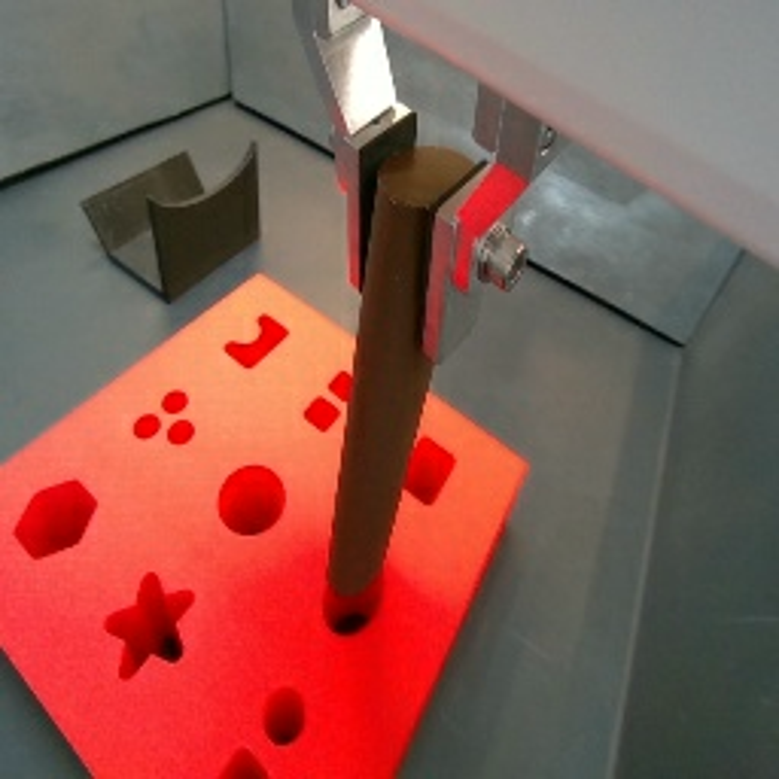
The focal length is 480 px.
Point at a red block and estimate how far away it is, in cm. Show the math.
Location: (171, 622)
Endpoints: (50, 433), (424, 699)
Apparent size = √((424 − 50)² + (699 − 433)²) = 459 px
Actual size ≈ 22.7 cm
Depth = focal length × actual size ÷ apparent size = 480 × 22.7 ÷ 459 = 23.7 cm
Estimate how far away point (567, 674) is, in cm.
27.6
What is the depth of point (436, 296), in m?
0.13
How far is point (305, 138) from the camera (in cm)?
63.4
